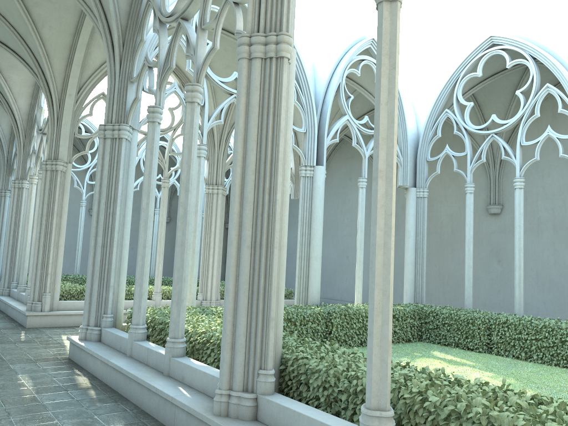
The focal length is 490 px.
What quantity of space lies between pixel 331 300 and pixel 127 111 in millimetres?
15383

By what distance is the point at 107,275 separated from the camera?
8314mm

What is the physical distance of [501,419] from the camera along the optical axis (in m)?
3.15

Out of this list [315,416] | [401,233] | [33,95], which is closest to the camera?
[315,416]

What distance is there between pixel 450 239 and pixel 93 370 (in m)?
13.6

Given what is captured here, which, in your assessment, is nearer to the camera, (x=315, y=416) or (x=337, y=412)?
(x=315, y=416)

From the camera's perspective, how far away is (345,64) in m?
12.1

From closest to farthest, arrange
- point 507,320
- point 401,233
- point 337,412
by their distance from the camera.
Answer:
1. point 337,412
2. point 507,320
3. point 401,233

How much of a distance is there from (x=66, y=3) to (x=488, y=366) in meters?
11.8

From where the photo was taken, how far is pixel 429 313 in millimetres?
11981

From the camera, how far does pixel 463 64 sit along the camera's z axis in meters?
13.0

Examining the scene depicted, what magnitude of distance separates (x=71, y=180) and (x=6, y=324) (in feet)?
46.2

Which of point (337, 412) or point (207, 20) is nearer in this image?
point (337, 412)

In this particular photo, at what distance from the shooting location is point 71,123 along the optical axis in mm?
12573

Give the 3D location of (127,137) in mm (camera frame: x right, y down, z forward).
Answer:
(-2731, -1320, 8573)

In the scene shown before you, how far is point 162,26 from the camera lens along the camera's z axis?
776 centimetres

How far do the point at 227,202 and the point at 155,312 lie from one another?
2226 centimetres

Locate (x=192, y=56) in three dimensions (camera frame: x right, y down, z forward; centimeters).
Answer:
(-125, -213, 668)

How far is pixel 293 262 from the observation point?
2465 cm

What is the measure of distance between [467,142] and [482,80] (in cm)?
242

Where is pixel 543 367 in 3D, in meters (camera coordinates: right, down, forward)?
(4.94, 2.94, 9.38)

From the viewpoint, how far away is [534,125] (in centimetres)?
1560
